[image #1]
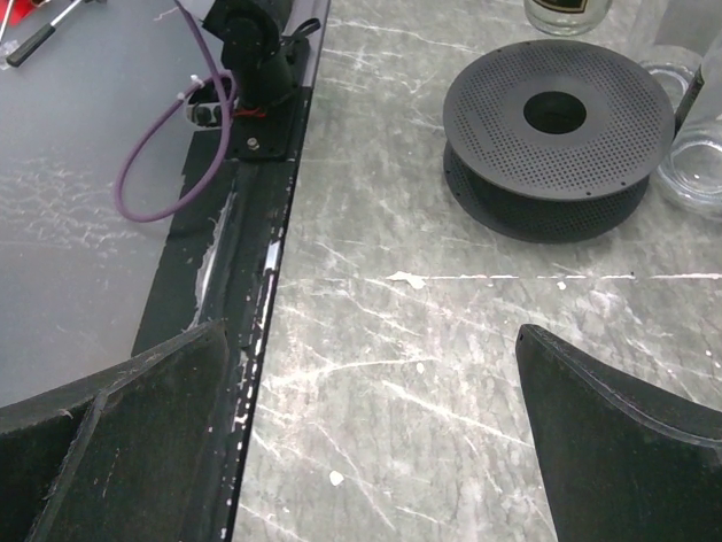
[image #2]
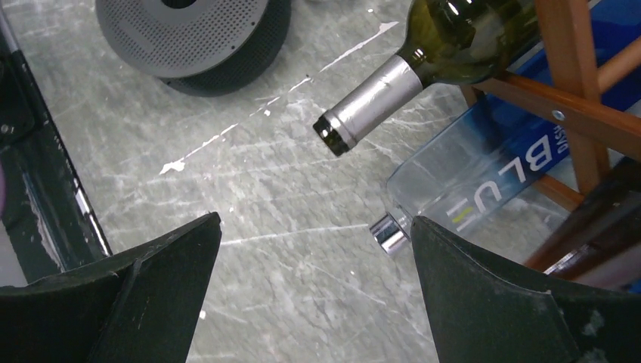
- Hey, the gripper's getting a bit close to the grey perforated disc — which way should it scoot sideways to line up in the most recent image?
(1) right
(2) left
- 2
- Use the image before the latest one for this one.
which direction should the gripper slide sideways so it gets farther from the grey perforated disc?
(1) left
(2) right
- 1
